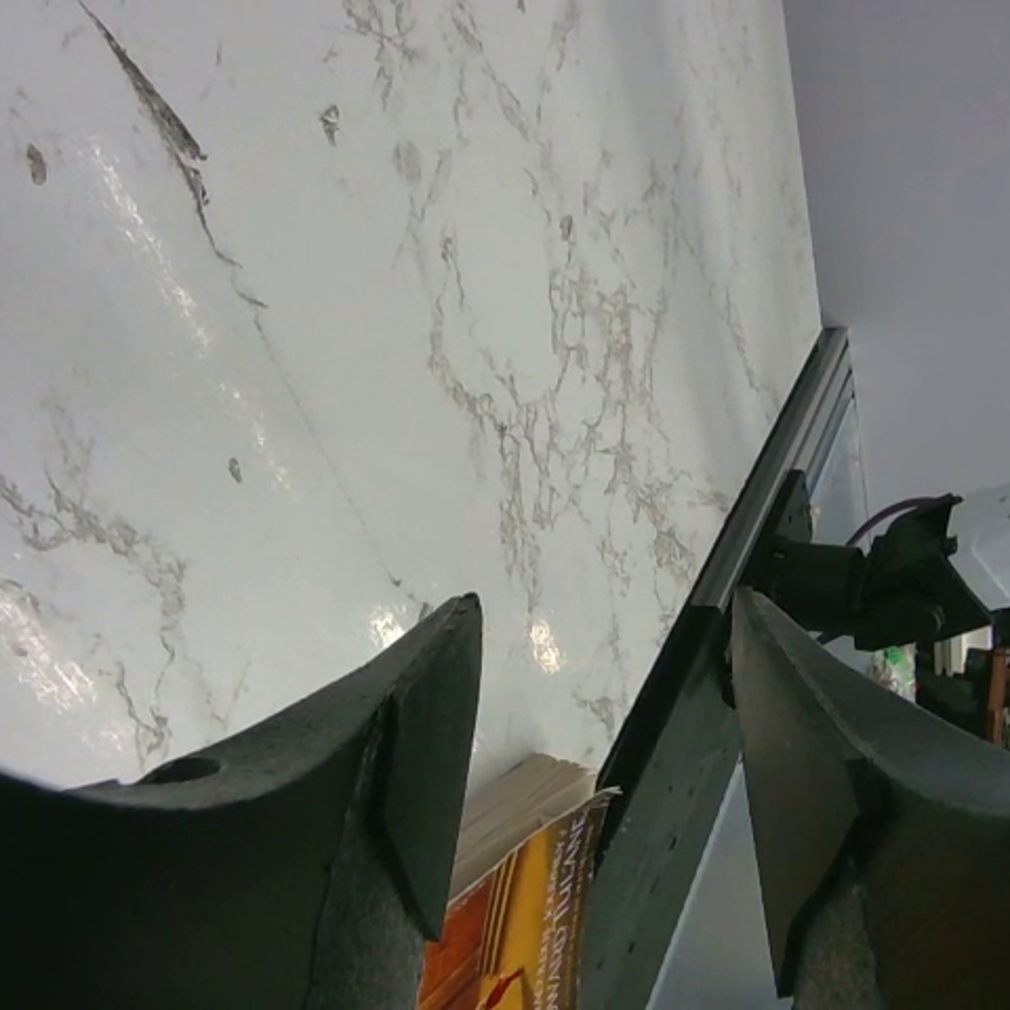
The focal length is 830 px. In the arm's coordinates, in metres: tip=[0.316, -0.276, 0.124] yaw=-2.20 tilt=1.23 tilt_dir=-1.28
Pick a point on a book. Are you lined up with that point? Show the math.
Book: pixel (506, 956)
Spot straight below the gripper: (212, 577)
Gap right in the image ≈ 0.102 m
Gap up in the image ≈ -0.147 m
Image right, in the arm's axes = (cos(yaw), sin(yaw)) = (cos(-2.20), sin(-2.20)) = (-0.589, -0.808)
Image up, in the arm's axes = (-sin(yaw), cos(yaw)) = (0.808, -0.589)
Move = gap right × image right + gap up × image up = 0.102 × (-0.589, -0.808) + (-0.147) × (0.808, -0.589) = (-0.179, 0.004) m
Goal = tip + move = (0.316, -0.276) + (-0.179, 0.004) = (0.137, -0.272) m
Distance to move = √((-0.179)² + 0.004²) = 0.179 m
Lined up (within 0.02 m)? 0.179 ≥ 0.02, so no
